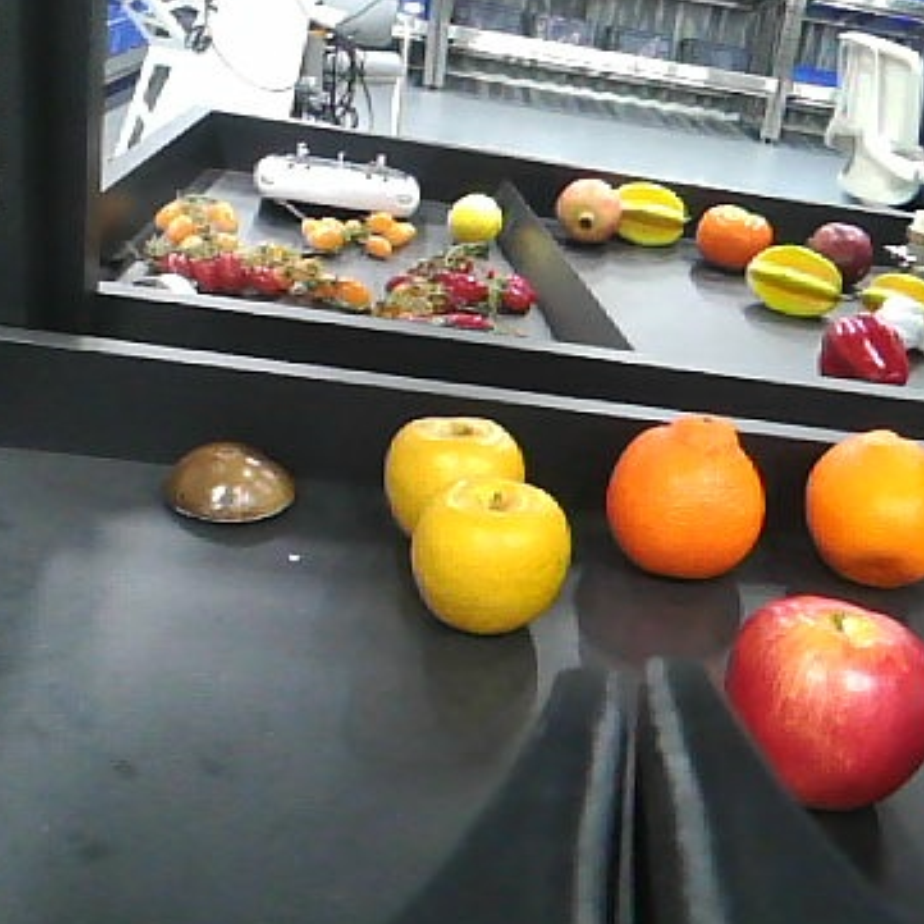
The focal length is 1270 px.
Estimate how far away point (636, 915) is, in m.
0.129
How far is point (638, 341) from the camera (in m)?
1.185
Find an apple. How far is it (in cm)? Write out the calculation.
Location: (830, 684)
Opposite edges: (778, 599), (902, 784)
Size in the image = √((902 − 778)² + (784 − 599)²) = 223 px
Real size ≈ 9.6 cm
Depth = focal length × real size ÷ size in the image = 1270 × 9.6 ÷ 223 = 54.7 cm
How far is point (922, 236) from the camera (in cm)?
151.9
